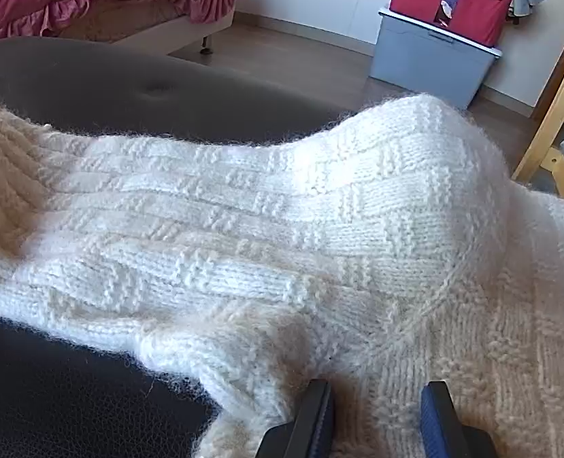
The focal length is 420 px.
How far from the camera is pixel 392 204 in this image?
13.1 cm

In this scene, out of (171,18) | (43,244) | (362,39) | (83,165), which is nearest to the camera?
(43,244)

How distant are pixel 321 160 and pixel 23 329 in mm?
121

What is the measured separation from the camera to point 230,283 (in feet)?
0.387

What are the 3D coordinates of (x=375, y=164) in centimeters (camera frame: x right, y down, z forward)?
(3.1, -2.2, 13.8)

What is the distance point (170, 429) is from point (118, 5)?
1.198 metres

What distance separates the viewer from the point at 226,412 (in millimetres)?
102

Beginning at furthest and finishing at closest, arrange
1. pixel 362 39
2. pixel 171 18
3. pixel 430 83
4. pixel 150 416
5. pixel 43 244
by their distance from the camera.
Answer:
pixel 362 39 > pixel 430 83 > pixel 171 18 > pixel 43 244 > pixel 150 416

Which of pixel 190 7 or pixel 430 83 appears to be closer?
pixel 190 7

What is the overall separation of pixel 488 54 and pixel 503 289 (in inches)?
72.44

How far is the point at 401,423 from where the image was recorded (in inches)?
4.00

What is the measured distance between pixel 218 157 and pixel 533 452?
156mm

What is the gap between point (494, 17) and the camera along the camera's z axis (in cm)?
145.7

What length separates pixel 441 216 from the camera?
12.7 cm

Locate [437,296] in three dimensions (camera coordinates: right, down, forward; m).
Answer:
(0.049, 0.021, 0.124)

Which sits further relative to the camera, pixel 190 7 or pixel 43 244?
pixel 190 7

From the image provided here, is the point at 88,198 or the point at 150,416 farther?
the point at 88,198

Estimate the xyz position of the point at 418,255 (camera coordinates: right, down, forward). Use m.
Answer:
(0.043, 0.008, 0.127)

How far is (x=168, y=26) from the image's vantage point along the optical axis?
1.296 m

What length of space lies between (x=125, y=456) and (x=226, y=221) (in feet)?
0.259

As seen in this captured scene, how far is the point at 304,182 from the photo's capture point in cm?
15.4

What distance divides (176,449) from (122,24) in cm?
124.3

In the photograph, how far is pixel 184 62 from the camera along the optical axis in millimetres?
304
